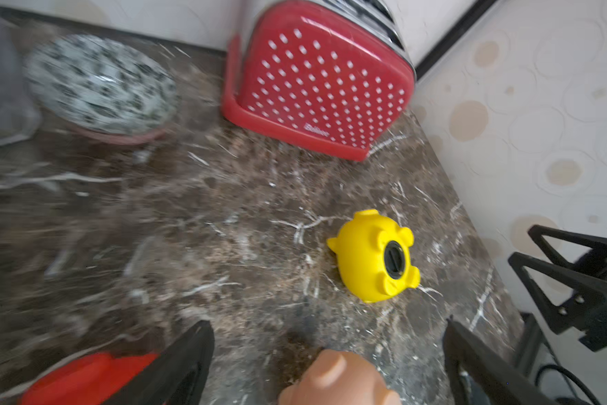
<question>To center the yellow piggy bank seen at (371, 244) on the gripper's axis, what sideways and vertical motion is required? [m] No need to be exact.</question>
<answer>right by 0.05, down by 0.08</answer>
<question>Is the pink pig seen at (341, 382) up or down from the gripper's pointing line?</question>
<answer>down</answer>
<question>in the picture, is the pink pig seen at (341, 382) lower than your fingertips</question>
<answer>yes</answer>
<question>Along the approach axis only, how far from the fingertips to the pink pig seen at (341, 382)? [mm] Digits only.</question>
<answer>58</answer>
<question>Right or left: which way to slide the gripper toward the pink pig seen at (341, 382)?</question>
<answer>right</answer>
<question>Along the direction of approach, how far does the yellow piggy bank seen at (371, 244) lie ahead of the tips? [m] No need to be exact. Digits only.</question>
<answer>0.17</answer>
